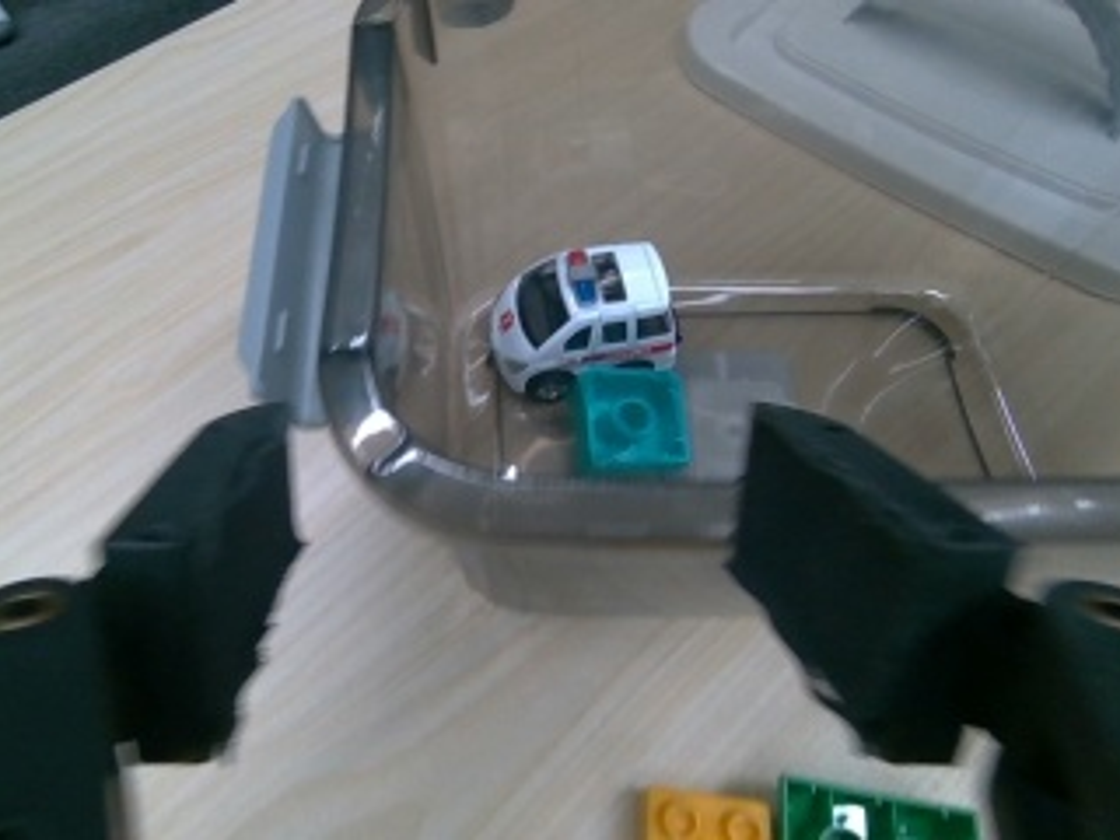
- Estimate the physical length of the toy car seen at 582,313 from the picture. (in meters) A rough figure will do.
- Around 0.06 m, longest side.
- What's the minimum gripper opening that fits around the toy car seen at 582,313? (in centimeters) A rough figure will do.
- About 4 cm, judging by the image.
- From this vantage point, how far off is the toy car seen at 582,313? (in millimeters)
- Close to 246 mm.
